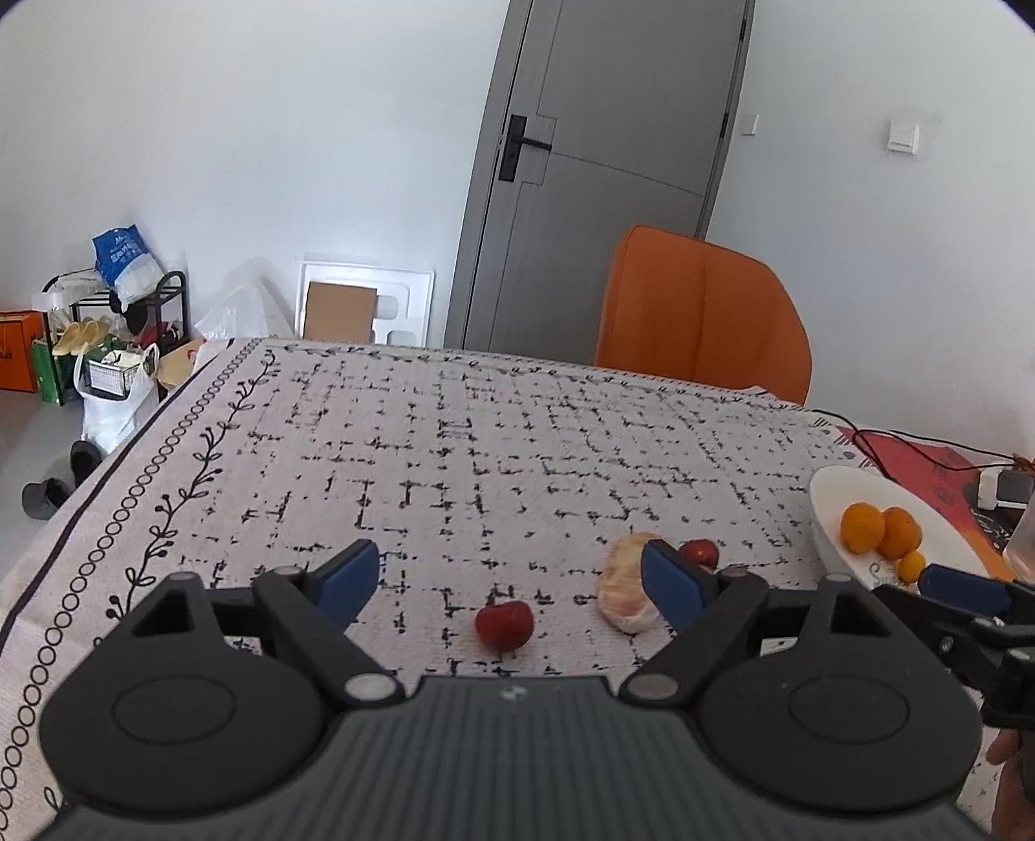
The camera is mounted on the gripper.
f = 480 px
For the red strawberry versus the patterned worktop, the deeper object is the patterned worktop.
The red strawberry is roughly 2.6cm across.
